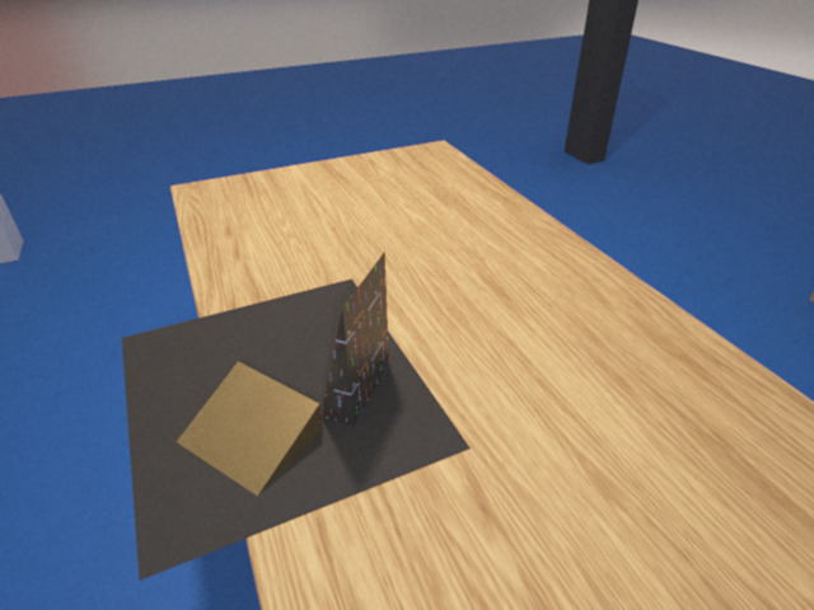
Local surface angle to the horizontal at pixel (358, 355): 90 degrees
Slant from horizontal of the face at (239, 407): 23 degrees
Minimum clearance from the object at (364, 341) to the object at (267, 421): 15 mm
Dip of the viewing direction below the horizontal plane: 36 degrees
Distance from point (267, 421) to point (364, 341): 153 mm
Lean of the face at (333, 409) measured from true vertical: 0 degrees
